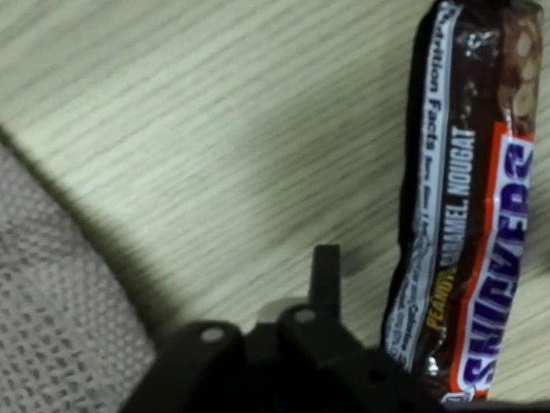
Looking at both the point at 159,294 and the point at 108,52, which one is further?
the point at 159,294

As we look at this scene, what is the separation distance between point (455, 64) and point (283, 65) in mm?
48

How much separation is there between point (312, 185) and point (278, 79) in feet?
0.103

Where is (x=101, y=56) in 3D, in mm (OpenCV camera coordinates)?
(-45, -40, 162)

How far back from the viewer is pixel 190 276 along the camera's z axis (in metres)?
0.181

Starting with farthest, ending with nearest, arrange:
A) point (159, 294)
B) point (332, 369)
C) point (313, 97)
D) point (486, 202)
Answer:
1. point (159, 294)
2. point (313, 97)
3. point (486, 202)
4. point (332, 369)

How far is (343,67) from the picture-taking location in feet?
0.514

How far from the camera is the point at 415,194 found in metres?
0.151

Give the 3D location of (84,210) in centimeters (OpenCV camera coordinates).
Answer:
(-5.5, 0.1, 17.7)

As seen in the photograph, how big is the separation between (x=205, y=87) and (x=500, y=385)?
0.437 ft

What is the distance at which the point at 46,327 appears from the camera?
17.5 centimetres

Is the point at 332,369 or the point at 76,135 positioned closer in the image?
the point at 332,369

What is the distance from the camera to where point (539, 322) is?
177 mm

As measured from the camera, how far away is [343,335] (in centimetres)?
11.5

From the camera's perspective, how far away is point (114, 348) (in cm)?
17.4

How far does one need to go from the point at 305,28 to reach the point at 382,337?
0.298 feet

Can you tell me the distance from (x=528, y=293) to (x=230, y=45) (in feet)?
0.378

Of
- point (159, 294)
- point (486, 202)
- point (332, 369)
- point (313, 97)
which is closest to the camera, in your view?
point (332, 369)

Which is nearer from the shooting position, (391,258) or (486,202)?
(486,202)

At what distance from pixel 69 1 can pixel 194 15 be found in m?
0.032

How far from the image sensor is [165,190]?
17.3 centimetres

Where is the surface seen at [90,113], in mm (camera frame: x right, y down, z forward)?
(-50, -25, 167)

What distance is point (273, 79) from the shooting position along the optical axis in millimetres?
159
